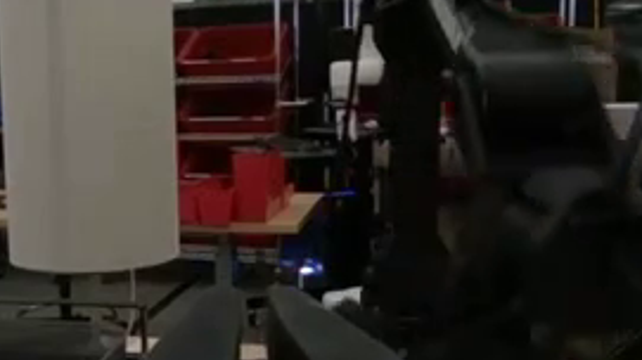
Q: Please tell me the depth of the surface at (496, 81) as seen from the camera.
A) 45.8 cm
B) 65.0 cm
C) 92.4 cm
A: A)
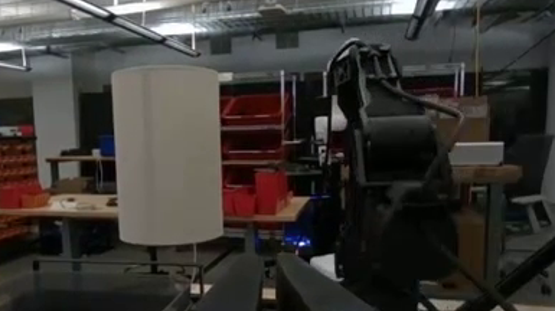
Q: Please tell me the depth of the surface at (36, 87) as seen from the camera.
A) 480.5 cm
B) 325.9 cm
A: A)
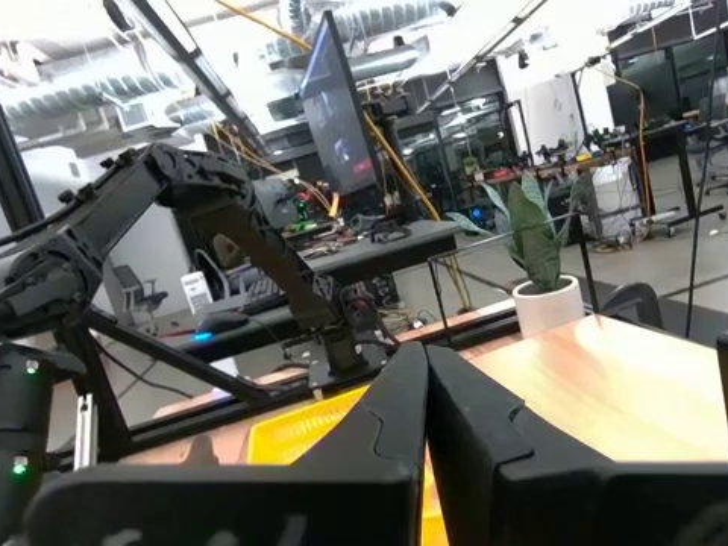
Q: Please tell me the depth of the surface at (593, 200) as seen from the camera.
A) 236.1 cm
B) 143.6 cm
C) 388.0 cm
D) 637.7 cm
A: C)
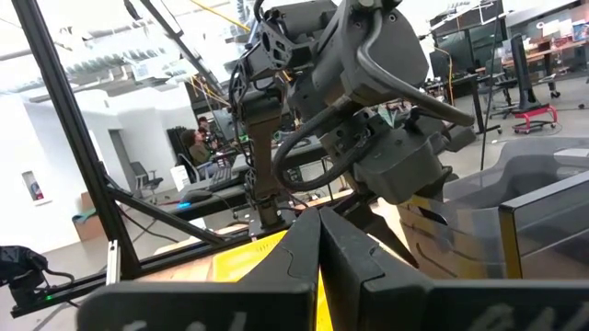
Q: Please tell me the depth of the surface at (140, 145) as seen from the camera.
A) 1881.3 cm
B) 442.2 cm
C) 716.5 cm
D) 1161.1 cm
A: B)
